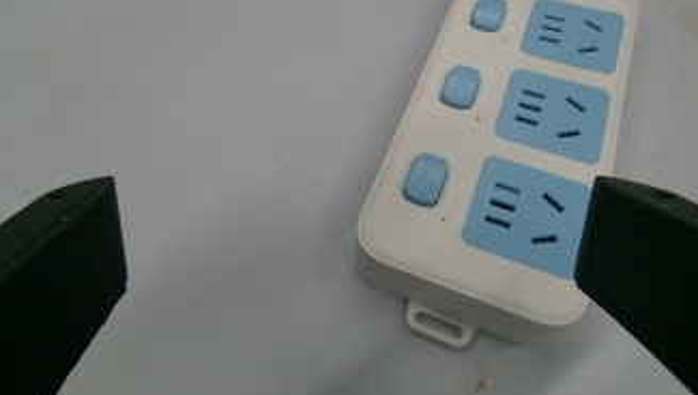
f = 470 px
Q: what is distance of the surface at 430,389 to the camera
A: Depth: 15.5 cm.
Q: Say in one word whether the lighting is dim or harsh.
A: dim
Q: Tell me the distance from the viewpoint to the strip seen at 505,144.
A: It's roughly 16.2 cm from the lens.
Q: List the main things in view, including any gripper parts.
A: power strip, two gripper fingers, pale surface
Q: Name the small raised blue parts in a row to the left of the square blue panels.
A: rocker switches
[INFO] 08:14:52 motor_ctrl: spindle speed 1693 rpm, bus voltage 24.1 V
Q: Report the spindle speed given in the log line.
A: 1693 rpm
